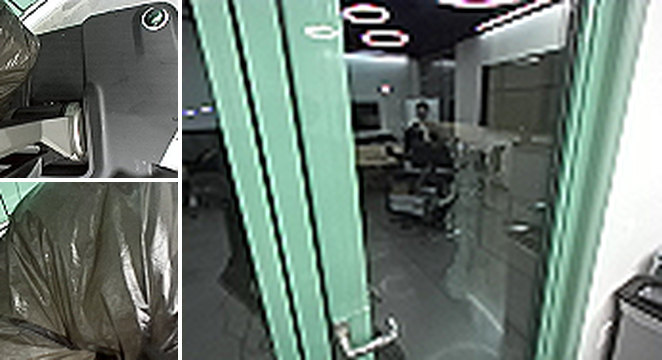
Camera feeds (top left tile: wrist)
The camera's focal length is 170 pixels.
depth of the spot at pixel column 91, row 42: 45.1cm
camera-to-spot at pixel column 38, row 8 distance: 77.8cm
range offset the spot at pixel column 105, row 40 behind the spot at pixel column 103, row 156: 6.1cm
